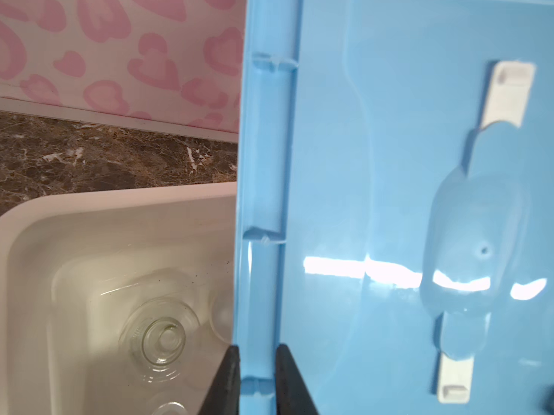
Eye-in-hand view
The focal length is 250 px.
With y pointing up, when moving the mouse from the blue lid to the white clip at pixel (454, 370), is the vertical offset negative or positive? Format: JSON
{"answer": "negative"}

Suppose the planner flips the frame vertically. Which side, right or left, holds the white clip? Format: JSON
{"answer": "right"}

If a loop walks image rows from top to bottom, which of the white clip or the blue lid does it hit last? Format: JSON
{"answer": "the white clip"}

